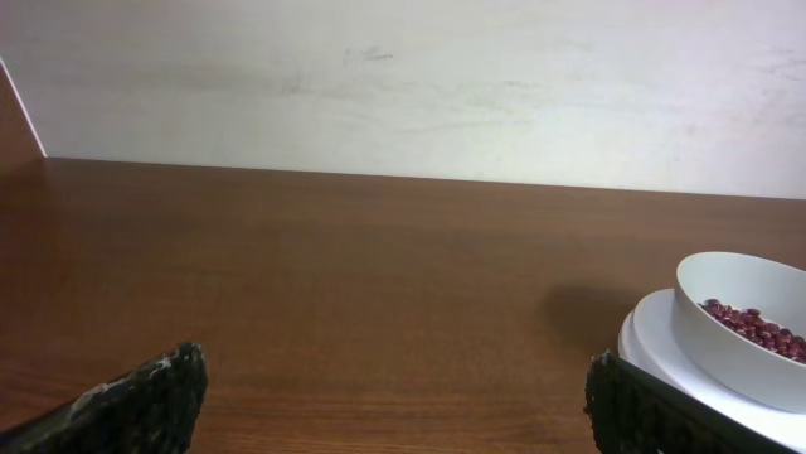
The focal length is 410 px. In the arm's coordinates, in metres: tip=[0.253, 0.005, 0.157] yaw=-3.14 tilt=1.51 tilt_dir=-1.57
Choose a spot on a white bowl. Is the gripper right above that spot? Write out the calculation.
White bowl: pixel (748, 281)
Where the gripper would land: below the picture
Error right in the picture ≈ 0.268 m
Error up in the picture ≈ 0.185 m
Picture right, in the arm's axes = (cos(yaw), sin(yaw)) = (cos(-3.14), sin(-3.14)) = (-1.000, -0.002)
Picture up, in the arm's axes = (-sin(yaw), cos(yaw)) = (0.002, -1.000)
Move = error right × picture right + error up × picture up = 0.268 × (-1.000, -0.002) + 0.185 × (0.002, -1.000) = (-0.268, -0.186) m
New position = tip + move = (0.253, 0.005) + (-0.268, -0.186) = (-0.015, -0.181) m
Distance to move = √((-0.268)² + (-0.186)²) = 0.326 m
Lined up (within 0.02 m)? 0.326 ≥ 0.02, so no
